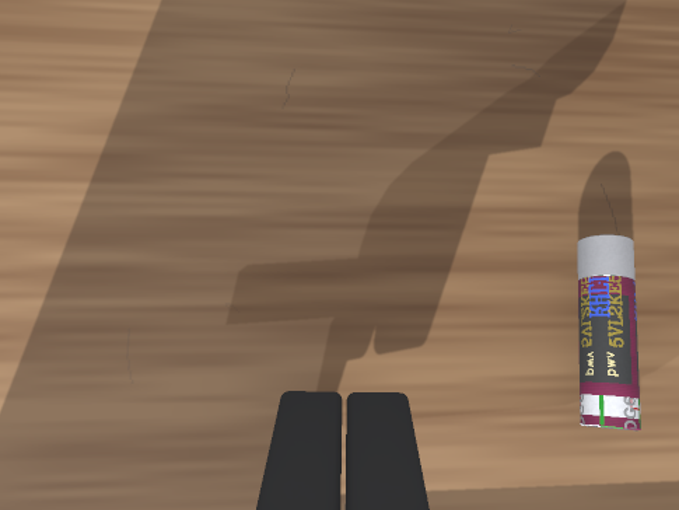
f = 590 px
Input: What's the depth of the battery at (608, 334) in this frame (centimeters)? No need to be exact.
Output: around 15 centimeters
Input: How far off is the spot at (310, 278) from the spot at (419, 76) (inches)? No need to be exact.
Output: around 3 inches
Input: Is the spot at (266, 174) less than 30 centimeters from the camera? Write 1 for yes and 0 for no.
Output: 1
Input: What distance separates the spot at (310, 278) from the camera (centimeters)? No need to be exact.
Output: around 16 centimeters
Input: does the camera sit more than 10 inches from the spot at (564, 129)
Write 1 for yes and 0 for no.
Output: 0
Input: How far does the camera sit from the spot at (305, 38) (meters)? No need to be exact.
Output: around 0.18 meters
